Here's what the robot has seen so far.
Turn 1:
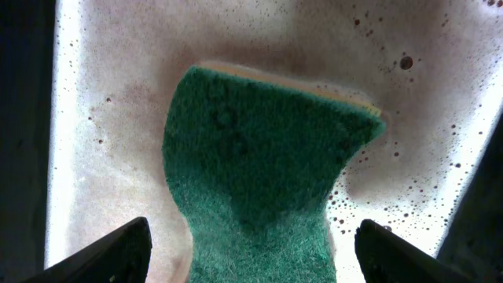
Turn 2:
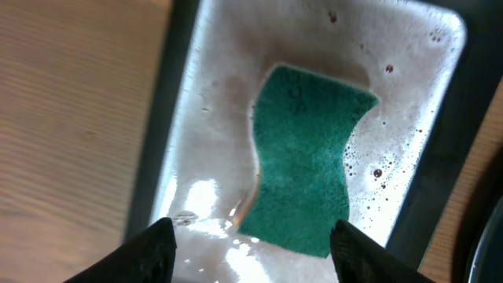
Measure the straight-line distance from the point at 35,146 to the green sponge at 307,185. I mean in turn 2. About 20.4 centimeters.
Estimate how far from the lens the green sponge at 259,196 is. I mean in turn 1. About 8.8 centimeters.
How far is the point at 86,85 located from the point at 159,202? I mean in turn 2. About 10.0 centimeters.
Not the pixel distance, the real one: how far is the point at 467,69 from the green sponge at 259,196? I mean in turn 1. About 9.4 centimeters.
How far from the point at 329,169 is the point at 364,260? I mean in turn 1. About 3.5 centimeters.
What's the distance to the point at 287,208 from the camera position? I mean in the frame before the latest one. About 9.0 centimeters.
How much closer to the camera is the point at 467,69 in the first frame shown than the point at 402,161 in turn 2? 8.5 centimeters.
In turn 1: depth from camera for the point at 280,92 About 8.0 centimeters.
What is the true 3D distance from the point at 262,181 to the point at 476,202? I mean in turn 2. About 16.7 centimeters.
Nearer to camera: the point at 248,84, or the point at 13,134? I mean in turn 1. The point at 248,84.
